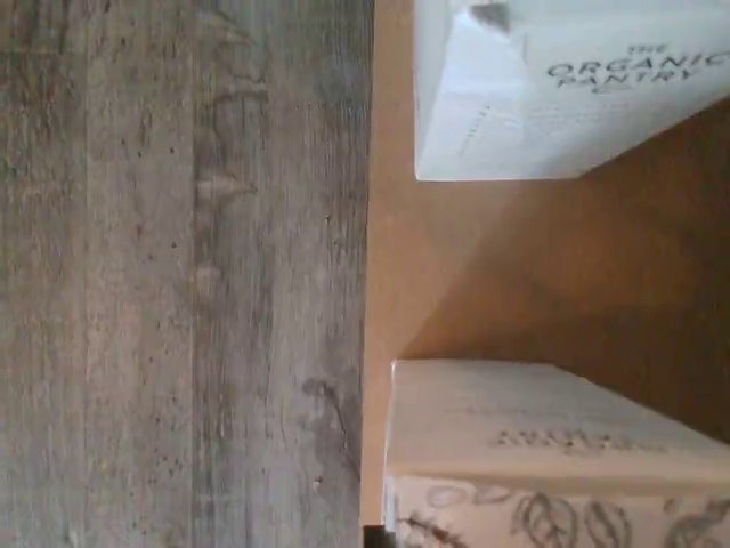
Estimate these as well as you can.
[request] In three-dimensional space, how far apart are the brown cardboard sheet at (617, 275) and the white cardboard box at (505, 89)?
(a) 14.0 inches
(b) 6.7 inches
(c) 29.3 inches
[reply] (b)
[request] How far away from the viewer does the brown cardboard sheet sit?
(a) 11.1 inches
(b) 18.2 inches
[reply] (a)
